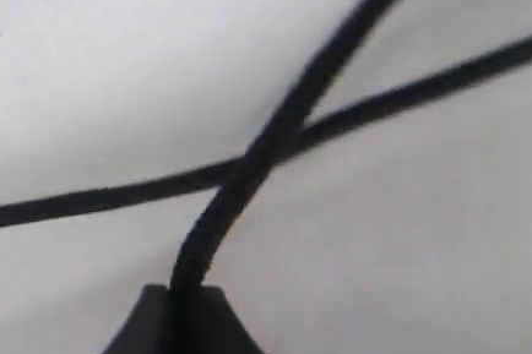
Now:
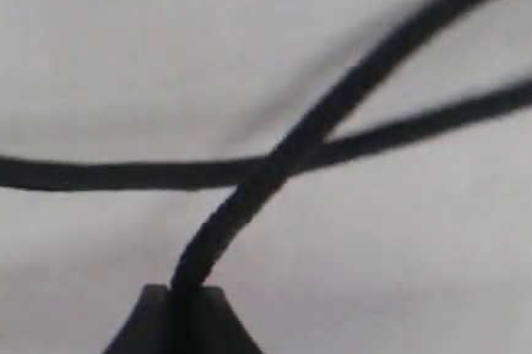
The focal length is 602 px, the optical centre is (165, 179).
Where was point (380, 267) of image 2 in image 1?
[390, 332]
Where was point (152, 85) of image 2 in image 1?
[131, 238]
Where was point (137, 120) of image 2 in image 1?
[130, 268]
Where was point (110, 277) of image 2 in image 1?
out of view
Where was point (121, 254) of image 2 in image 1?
out of view
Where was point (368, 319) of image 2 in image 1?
out of view
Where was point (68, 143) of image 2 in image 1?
[85, 301]
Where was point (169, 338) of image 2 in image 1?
on the gripper
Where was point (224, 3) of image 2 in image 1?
[161, 162]
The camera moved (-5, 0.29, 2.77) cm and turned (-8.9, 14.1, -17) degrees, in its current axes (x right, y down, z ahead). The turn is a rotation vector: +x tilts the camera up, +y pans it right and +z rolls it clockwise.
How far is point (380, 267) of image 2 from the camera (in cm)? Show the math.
Match in image 1: (390, 332)
Lens distortion: small
Without the rotation = (390, 332) rotated by (8.9, -14.1, 17) degrees = (194, 264)
Shift in x = 194 − 380 = -186 px
Pixels from centre = 194 − 165 = 29 px
Depth = (focal length × move right − pixels from centre × move ahead) / shift = (602 × (-5) − 29 × 2.77) / (-186) = (-3010 − 80.33) / (-186) = -3090.33 / (-186) = 16.6 cm
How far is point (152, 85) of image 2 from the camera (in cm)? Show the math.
Match in image 1: (131, 238)
Lens distortion: small
Without the rotation = (131, 238) rotated by (8.9, -14.1, 17) degrees = (-23, 110)
Shift in x = -23 − 152 = -175 px
Pixels from centre = -23 − 165 = -188 px
Depth = (focal length × move right − pixels from centre × move ahead) / shift = (602 × (-5) − (-188) × 2.77) / (-175) = (-3010 − (-520.76)) / (-175) = -2489.24 / (-175) = 14.2 cm
